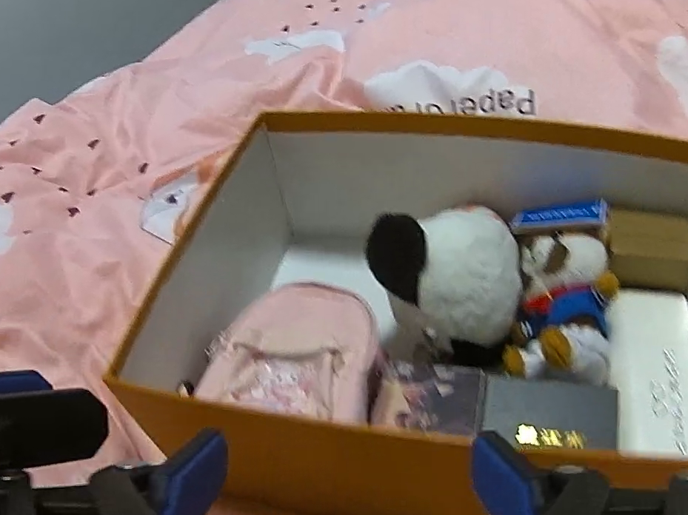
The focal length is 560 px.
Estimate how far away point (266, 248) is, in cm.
38.4
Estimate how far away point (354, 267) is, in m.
0.397
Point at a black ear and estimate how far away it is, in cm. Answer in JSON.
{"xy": [395, 248], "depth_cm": 29.5}
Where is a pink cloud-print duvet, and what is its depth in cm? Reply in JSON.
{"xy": [33, 285], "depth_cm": 35.0}
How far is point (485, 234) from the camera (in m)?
0.303
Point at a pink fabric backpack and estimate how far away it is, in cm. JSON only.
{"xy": [301, 352], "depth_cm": 28.6}
